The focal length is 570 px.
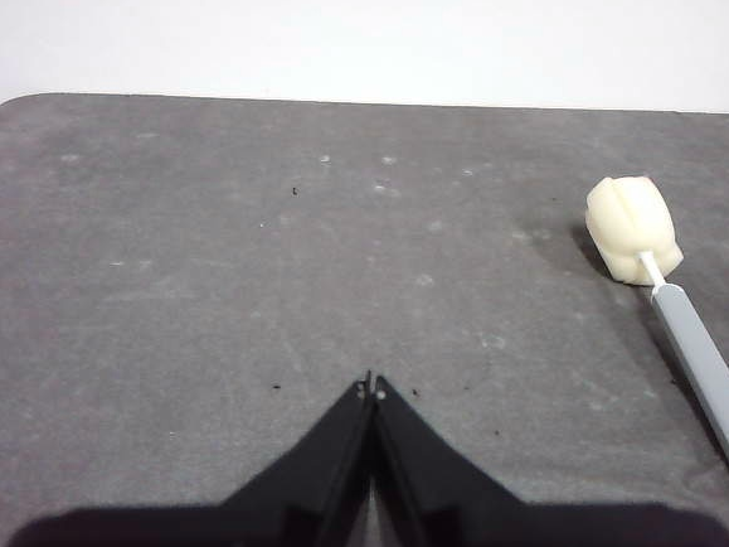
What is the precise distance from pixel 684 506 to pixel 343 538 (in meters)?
0.210

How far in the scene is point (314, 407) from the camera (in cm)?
28.2

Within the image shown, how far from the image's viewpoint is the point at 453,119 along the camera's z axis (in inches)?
27.67

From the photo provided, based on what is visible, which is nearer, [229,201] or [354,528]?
[354,528]

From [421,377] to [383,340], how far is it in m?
0.036

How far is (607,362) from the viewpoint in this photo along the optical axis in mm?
323

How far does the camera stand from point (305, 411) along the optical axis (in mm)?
279

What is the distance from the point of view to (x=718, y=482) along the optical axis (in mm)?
250

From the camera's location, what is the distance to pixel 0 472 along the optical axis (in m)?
0.243

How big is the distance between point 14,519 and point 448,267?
11.25 inches

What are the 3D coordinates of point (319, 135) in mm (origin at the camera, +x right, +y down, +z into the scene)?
(-49, -151, 627)

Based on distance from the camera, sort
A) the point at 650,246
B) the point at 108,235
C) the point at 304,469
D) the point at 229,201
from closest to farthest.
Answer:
1. the point at 304,469
2. the point at 650,246
3. the point at 108,235
4. the point at 229,201

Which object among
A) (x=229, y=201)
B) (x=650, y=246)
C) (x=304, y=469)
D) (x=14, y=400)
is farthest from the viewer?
(x=229, y=201)

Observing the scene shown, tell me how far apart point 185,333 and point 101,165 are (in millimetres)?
272

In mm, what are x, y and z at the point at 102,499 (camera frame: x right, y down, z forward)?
(-106, 92, 234)

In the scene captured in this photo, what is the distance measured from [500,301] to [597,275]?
87 mm

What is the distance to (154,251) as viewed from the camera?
0.403 metres

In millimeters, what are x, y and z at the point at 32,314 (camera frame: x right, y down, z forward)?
(-193, 24, 335)

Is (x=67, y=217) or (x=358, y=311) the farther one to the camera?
(x=67, y=217)

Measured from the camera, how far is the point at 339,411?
4.33 inches

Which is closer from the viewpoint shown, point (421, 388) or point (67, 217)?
point (421, 388)

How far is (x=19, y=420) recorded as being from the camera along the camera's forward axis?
0.268 m

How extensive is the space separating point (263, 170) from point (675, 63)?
56.2 centimetres
